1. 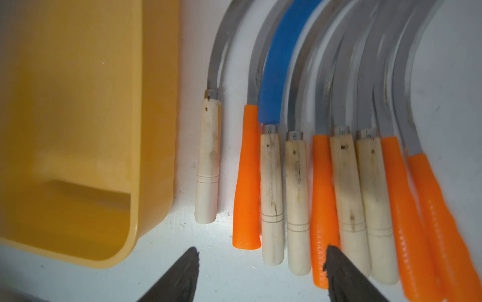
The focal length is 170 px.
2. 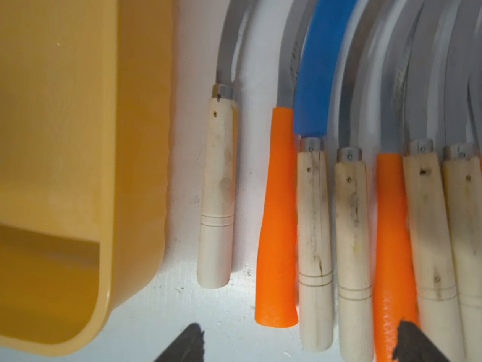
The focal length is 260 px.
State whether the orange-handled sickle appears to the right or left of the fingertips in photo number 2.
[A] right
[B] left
[A]
